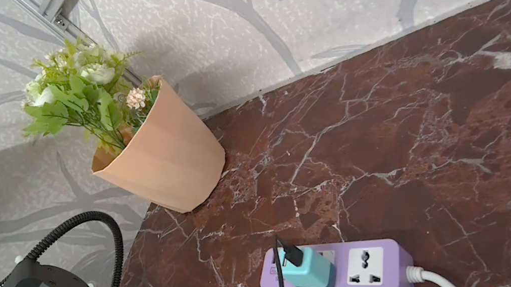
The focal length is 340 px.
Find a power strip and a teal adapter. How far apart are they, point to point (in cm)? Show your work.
Power strip: pixel (368, 281), depth ≈ 31.2 cm
Teal adapter: pixel (308, 275), depth ≈ 31.1 cm
Gap across the image ≈ 5.6 cm
Depth gap = 31.2 - 31.1 = 0.1 cm
Straight-line distance = √(gap across the image² + depth gap²) = √(5.6² + 0.1²) = 5.6 cm
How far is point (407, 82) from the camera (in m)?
0.439
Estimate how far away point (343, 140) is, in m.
0.466
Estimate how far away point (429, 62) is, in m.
0.431
